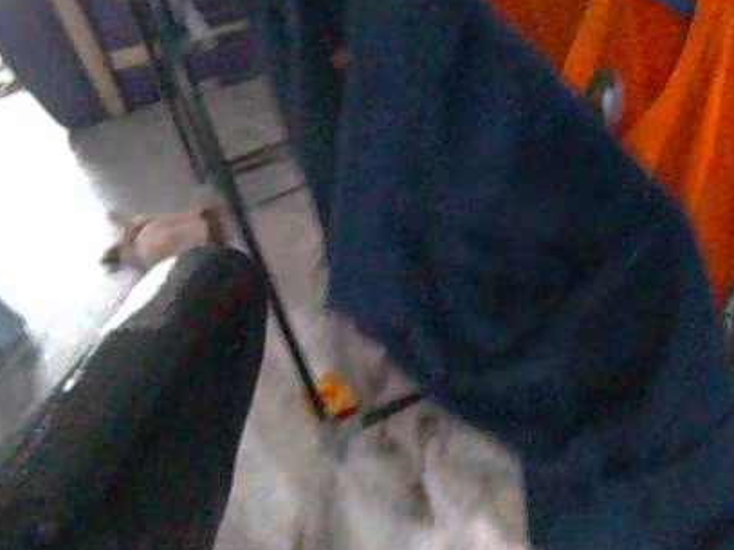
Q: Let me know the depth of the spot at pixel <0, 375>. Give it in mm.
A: I'd estimate 1220 mm.
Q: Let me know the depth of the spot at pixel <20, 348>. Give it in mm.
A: I'd estimate 1259 mm.
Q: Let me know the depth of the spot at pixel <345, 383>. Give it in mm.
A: I'd estimate 1077 mm.
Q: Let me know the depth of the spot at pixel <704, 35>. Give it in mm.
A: I'd estimate 347 mm.
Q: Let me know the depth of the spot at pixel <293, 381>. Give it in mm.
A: I'd estimate 1098 mm.
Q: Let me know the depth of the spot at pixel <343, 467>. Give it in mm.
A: I'd estimate 974 mm.
